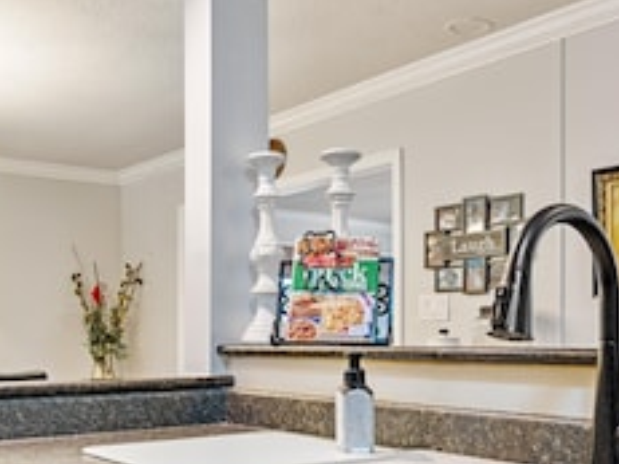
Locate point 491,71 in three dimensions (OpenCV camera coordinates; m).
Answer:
(0.76, -0.67, 3.77)

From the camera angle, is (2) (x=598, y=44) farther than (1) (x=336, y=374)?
Yes

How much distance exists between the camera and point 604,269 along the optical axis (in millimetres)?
1125

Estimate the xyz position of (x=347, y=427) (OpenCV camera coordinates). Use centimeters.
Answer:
(6, 34, 136)

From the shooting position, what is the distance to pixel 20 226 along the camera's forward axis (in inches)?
217

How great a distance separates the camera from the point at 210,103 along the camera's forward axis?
1996 millimetres

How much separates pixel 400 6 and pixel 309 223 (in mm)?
3913

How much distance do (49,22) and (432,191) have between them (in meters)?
1.90

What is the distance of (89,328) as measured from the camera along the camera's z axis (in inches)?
222

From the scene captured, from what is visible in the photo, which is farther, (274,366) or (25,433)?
(274,366)

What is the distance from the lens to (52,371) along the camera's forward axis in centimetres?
563

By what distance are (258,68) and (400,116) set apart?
2109 mm

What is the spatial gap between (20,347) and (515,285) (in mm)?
5007

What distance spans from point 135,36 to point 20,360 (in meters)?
2.99

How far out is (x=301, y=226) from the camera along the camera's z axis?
7124mm

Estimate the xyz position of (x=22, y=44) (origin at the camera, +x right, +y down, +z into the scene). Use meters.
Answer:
(-1.25, -0.80, 3.40)

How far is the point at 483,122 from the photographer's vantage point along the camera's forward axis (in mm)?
3773

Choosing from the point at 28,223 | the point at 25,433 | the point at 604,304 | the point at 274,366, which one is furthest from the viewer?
the point at 28,223

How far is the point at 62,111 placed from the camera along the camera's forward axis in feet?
14.4

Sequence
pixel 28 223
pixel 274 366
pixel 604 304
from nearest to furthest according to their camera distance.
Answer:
pixel 604 304, pixel 274 366, pixel 28 223

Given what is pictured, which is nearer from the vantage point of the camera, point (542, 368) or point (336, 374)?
point (542, 368)

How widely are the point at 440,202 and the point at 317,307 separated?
2.24m

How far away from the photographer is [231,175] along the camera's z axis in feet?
6.57
